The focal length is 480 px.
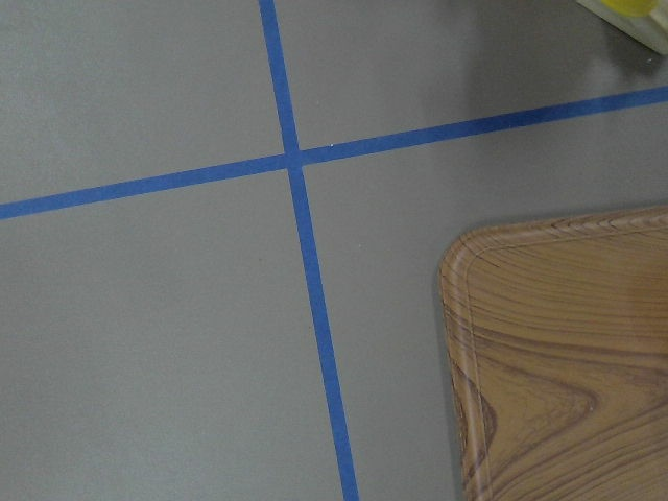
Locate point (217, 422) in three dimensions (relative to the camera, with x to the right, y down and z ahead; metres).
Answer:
(-0.078, 0.114, 0.325)

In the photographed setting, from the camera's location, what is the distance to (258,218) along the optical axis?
0.322 meters

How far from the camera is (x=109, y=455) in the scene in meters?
0.327

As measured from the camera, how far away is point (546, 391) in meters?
0.303

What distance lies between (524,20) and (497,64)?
3.3cm

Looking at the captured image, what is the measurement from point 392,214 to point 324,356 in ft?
0.344

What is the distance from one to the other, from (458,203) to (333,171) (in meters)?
0.085

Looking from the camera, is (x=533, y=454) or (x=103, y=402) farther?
(x=103, y=402)

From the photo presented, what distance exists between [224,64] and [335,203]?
0.387 feet

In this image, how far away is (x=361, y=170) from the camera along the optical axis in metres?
0.320

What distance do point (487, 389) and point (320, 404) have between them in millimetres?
108

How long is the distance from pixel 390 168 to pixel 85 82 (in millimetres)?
213

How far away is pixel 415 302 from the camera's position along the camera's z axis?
0.320 meters

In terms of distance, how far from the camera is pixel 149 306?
1.066 ft

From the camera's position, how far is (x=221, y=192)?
32.3cm

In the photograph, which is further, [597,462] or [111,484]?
[111,484]

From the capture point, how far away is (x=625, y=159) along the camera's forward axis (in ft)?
1.034

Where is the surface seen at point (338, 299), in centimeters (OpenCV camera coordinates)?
(0.3, 3.1, 32.1)

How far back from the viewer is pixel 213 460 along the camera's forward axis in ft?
1.065

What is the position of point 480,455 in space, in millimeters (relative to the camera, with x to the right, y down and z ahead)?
(93, 128, 306)
